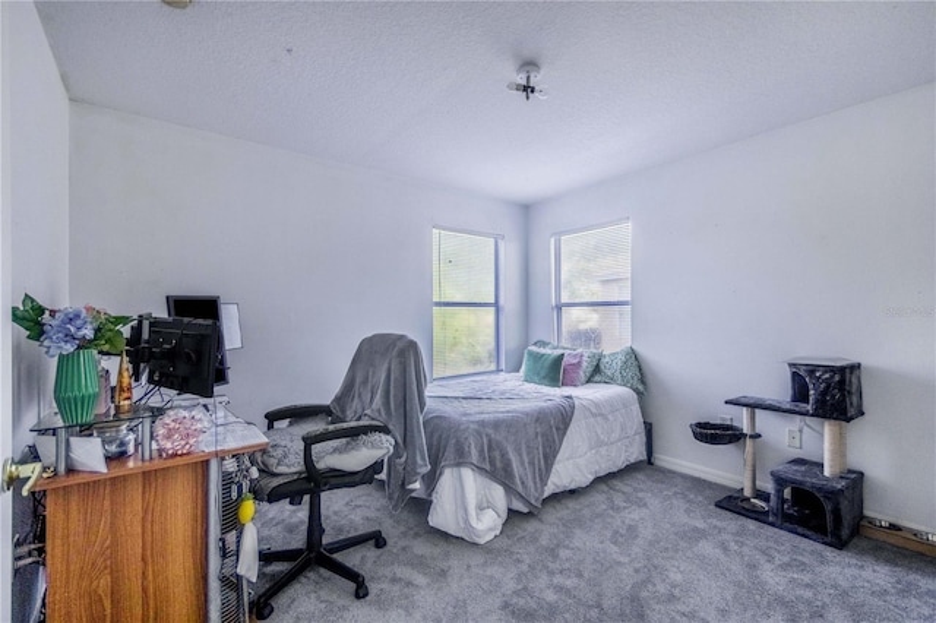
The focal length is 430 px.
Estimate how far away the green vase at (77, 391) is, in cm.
137.9
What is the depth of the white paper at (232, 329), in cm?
284.0
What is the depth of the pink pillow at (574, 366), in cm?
375.6
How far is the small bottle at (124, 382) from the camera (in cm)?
164.7
